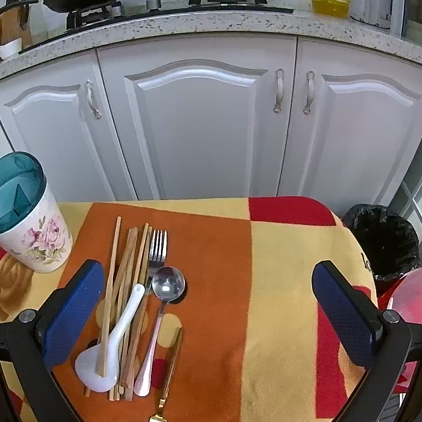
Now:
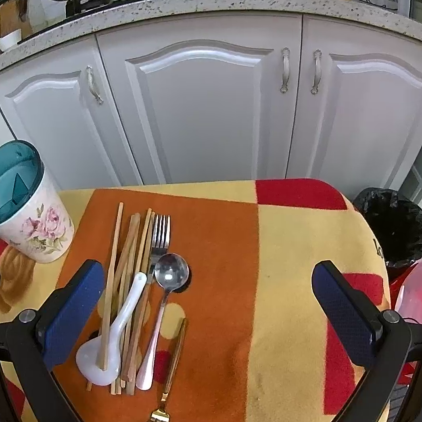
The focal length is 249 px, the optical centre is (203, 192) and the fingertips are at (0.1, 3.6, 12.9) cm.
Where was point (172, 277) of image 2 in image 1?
[169, 289]
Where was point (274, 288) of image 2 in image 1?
[268, 299]
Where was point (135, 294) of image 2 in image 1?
[133, 304]
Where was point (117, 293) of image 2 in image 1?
[115, 303]
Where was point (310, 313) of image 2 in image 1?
[302, 322]
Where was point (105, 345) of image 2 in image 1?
[104, 353]
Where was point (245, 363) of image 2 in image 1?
[239, 369]
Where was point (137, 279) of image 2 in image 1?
[135, 290]
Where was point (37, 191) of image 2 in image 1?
[40, 203]
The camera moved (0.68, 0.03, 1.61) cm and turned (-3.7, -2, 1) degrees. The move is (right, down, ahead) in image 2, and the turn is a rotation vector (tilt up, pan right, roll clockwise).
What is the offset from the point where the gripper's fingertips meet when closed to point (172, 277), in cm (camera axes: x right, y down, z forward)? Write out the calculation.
Match in image 1: (169, 289)
Lens distortion: small
Without the rotation = (169, 289) rotated by (3.7, 2, -1) degrees = (180, 271)
Shift in x = 180 - 172 = 8 px, too small to triangulate
Depth by eye ≈ 26.2 cm
Right of the camera ≈ -3.5 cm
Down from the camera ≈ 9.4 cm
Offset = (right, down, depth) - fingertips = (-3.5, 9.4, 26.2) - (0.1, 3.6, 12.9) = (-3.6, 5.8, 13.3) cm
Between the fingers? no
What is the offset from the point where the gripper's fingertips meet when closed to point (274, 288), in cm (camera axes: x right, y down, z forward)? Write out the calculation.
Match in image 1: (268, 299)
Lens distortion: too large to triangulate
Depth by eye ≈ 25.6 cm
Right of the camera ≈ 7.9 cm
Down from the camera ≈ 10.7 cm
Offset = (right, down, depth) - fingertips = (7.9, 10.7, 25.6) - (0.1, 3.6, 12.9) = (7.8, 7.1, 12.7) cm
Between the fingers? no
